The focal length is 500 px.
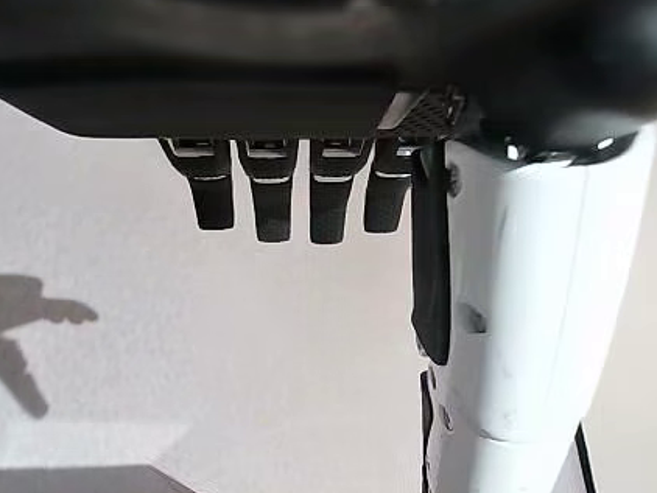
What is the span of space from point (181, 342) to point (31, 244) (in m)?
0.24

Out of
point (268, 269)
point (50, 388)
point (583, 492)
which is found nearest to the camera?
point (50, 388)

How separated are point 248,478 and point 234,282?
303mm

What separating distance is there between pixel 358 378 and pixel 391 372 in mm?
98

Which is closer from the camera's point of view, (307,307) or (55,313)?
(55,313)

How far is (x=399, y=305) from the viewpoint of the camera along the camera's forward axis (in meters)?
1.10

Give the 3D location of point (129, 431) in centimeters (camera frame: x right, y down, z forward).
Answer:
(-26.0, 24.3, 63.5)

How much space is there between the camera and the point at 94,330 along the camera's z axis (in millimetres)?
639

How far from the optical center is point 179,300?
0.74 meters

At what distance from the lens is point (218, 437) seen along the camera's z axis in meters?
0.72

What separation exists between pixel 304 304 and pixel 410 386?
1.053ft

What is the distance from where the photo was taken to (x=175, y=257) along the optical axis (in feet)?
2.47

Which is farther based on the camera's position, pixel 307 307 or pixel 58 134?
pixel 307 307

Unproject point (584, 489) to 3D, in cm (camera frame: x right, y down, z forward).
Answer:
(76.9, 73.4, 151.4)

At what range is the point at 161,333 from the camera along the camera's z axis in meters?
0.70

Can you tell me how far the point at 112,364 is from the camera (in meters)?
0.64

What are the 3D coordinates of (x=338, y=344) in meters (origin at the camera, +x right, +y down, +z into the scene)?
(0.018, 0.187, 0.940)

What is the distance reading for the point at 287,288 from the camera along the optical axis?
0.89m

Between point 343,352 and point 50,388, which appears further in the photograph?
point 343,352

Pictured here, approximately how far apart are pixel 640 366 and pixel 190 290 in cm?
127.8

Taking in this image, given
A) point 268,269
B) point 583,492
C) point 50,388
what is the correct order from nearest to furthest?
point 50,388
point 268,269
point 583,492

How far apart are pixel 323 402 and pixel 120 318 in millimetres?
389

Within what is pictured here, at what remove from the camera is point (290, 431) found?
2.672ft
